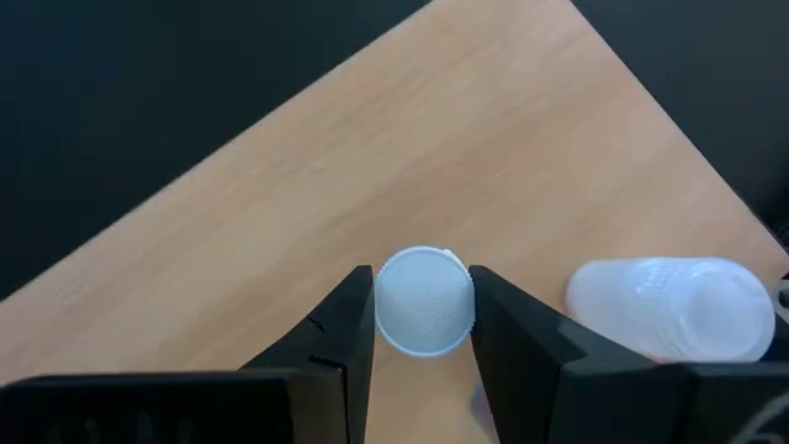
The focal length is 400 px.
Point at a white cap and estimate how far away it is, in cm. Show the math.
Location: (423, 279)
Endpoints: (424, 247), (424, 357)
Apparent size = 357 - 247 = 110 px
Physical size ≈ 2.6 cm
Depth = focal length × physical size / apparent size = 400 × 2.6 / 110 = 9.5 cm
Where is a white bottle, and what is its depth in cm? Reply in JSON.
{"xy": [683, 307], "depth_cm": 12.5}
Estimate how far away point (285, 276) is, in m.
0.166
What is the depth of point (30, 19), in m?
0.192
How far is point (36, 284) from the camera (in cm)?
16.2
